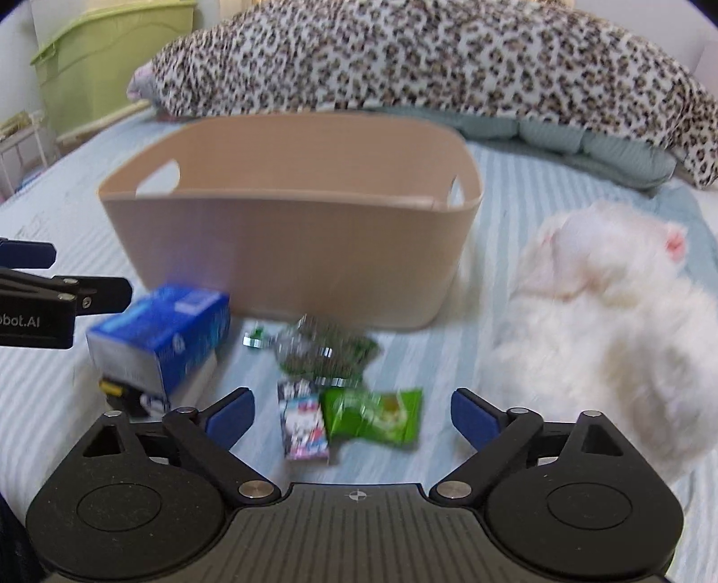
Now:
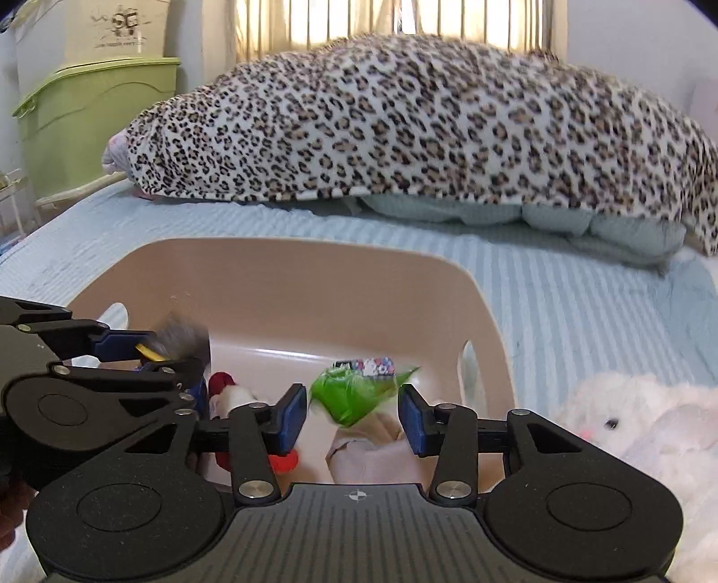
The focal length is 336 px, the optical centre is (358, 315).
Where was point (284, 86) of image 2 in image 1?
[304, 17]
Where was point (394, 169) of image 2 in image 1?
[403, 84]
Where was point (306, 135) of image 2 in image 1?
[326, 56]
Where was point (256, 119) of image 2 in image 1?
[279, 45]
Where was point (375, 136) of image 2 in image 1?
[386, 57]
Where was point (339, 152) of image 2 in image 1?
[354, 70]
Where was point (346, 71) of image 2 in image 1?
[361, 4]
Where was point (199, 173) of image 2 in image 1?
[225, 93]
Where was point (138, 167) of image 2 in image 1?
[165, 93]
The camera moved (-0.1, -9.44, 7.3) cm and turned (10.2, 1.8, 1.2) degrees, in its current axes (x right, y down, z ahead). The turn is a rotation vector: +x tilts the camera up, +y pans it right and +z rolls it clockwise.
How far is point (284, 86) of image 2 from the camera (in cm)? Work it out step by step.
Match in image 1: (304, 17)
Lens distortion: too large to triangulate
Estimated depth ≈ 53.2 cm
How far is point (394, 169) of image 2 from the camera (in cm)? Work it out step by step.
Match in image 1: (403, 84)
Lens distortion: too large to triangulate
Estimated depth ≈ 51.7 cm
